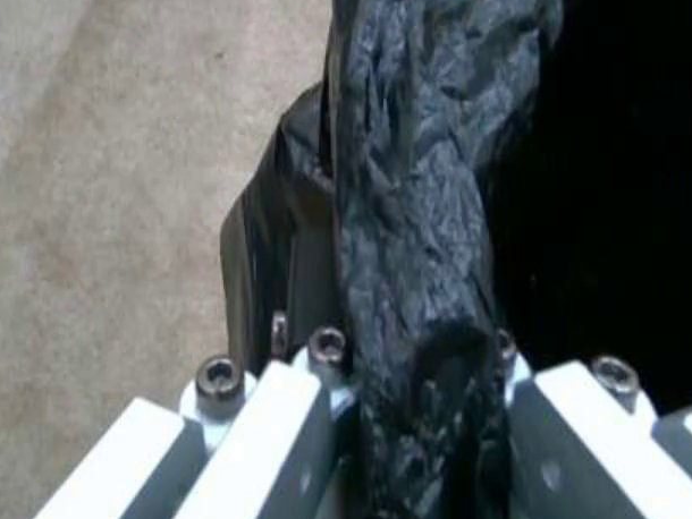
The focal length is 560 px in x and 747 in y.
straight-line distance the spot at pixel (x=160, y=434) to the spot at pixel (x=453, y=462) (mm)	44
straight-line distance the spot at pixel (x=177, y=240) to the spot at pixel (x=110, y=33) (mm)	256
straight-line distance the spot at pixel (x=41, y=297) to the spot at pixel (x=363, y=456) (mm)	442
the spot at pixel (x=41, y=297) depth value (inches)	17.8
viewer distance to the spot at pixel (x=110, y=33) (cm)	64.2
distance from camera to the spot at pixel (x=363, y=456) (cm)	9.0
